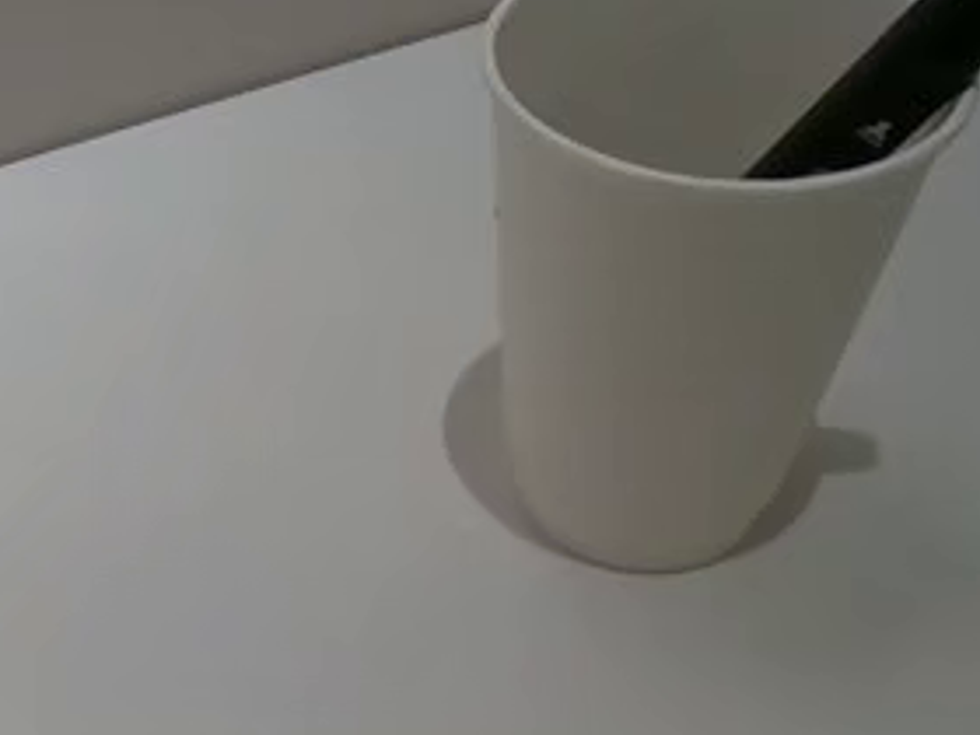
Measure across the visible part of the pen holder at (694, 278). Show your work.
True size ≈ 7.5 cm
Edges: (497, 260), (896, 241)
Size in the image = √((896 - 497)² + (260 - 241)²) = 399 px
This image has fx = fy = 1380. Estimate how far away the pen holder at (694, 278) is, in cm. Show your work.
Distance from the camera = focal length · true size / size in the image = 1380 · 7.5 / 399 = 25.9 cm
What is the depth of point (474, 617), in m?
0.32
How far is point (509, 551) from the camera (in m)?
0.33
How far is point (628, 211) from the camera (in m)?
0.25
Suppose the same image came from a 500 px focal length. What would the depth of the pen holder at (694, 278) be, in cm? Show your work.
Distance from the camera = focal length · true size / size in the image = 500 · 7.5 / 399 = 9.4 cm
